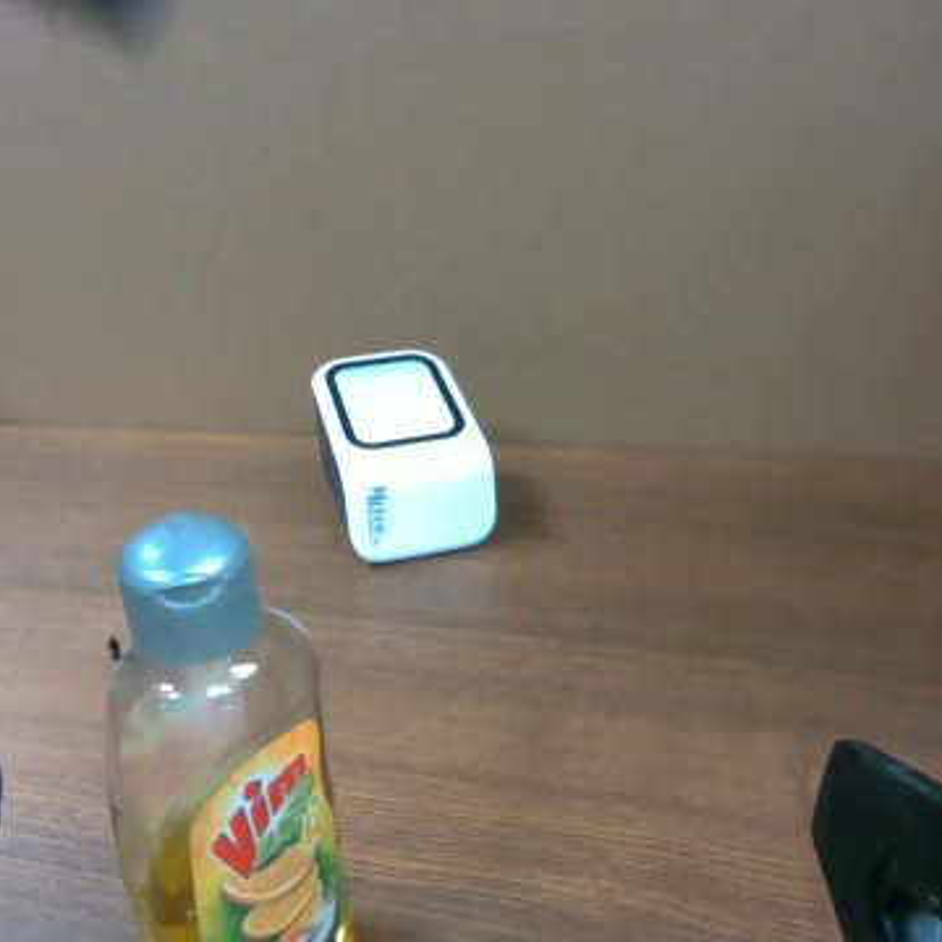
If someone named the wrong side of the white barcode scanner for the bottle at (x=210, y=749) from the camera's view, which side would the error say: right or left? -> right
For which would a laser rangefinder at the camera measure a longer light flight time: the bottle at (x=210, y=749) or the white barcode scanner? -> the white barcode scanner
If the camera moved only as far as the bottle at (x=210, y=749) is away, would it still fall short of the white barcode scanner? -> yes
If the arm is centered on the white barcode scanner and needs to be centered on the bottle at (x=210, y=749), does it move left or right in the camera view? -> left
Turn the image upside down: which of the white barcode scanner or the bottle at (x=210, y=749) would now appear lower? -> the white barcode scanner
